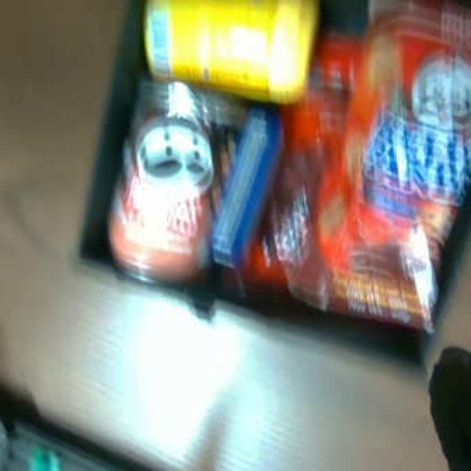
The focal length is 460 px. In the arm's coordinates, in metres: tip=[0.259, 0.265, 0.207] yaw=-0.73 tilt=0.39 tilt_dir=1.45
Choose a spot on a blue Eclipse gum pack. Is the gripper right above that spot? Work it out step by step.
Blue Eclipse gum pack: at (254, 168)
Where the gripper would land: (279, 245)
Gap right in the image ≈ -0.014 m
Gap up in the image ≈ 0.044 m
Image right, in the arm's axes = (cos(yaw), sin(yaw)) = (cos(-0.73), sin(-0.73)) = (0.745, -0.667)
Image up, in the arm's axes = (-sin(yaw), cos(yaw)) = (0.667, 0.745)
Move = gap right × image right + gap up × image up = -0.014 × (0.745, -0.667) + 0.044 × (0.667, 0.745) = (0.019, 0.042) m
Target = tip + move = (0.259, 0.265) + (0.019, 0.042) = (0.278, 0.307) m
Length of the move = √(0.019² + 0.042²) = 0.046 m
Lined up (within 0.02 m)? 0.046 ≥ 0.02, so no
